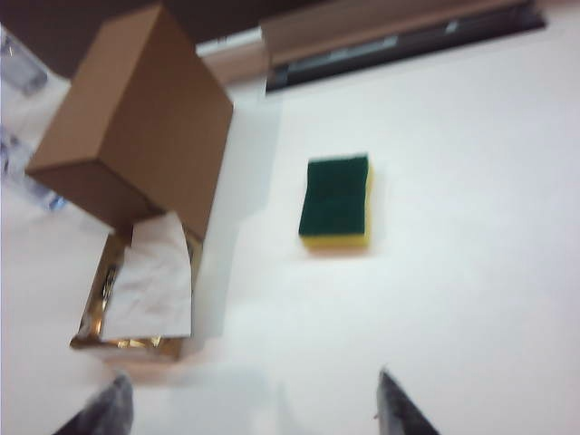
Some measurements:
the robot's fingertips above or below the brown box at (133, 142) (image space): Below
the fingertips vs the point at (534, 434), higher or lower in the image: Higher
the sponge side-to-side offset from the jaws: Right by 45 mm
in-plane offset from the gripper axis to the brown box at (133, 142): Left by 157 mm and down by 69 mm
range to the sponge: 428 mm
